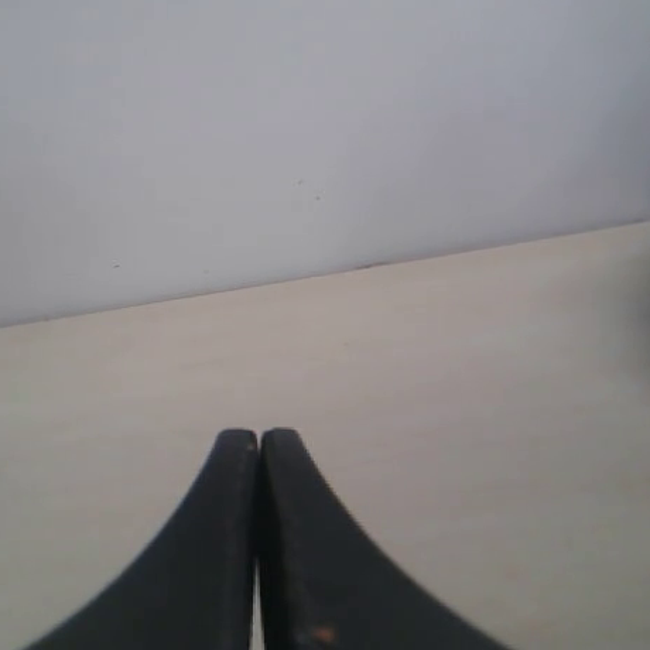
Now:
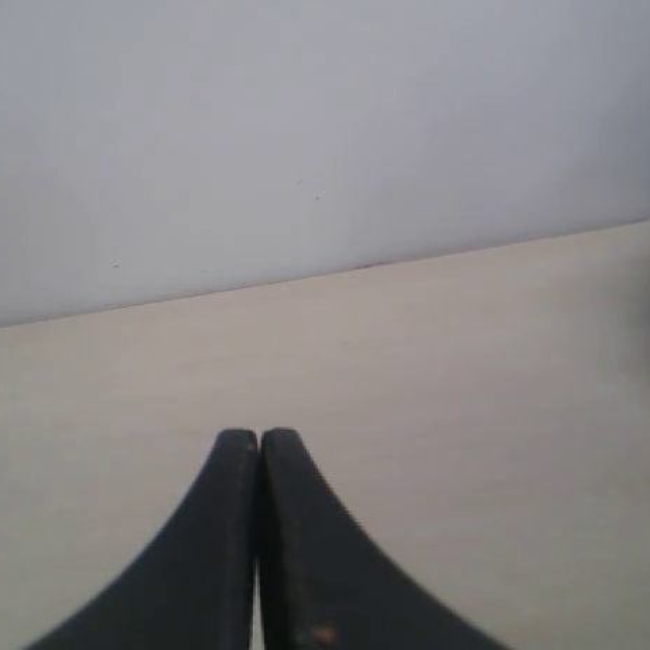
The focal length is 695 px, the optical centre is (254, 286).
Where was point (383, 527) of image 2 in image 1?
[383, 528]
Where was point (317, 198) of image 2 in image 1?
[317, 198]
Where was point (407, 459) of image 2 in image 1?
[407, 460]
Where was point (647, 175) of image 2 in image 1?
[648, 176]
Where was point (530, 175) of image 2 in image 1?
[530, 176]
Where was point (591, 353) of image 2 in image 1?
[591, 354]
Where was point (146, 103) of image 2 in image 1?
[146, 104]
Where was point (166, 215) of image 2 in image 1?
[165, 215]
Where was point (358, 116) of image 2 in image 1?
[358, 116]
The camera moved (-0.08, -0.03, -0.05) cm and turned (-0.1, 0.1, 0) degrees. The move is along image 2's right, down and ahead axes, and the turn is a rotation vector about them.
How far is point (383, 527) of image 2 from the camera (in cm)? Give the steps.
Match in image 1: (383, 528)
Lens distortion: small
Without the rotation = (383, 528) rotated by (0.1, -0.1, 0) degrees = (382, 527)
Disparity in x = 382 - 383 = -1 px, too small to triangulate
Depth by eye ≈ 40.3 cm
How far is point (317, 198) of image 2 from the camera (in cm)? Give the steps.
Match in image 1: (317, 198)
Lens distortion: small
Without the rotation = (317, 198) rotated by (0.1, -0.1, 0) degrees = (316, 197)
Disparity in x = 316 - 317 = -1 px, too small to triangulate
Depth by eye ≈ 70.9 cm
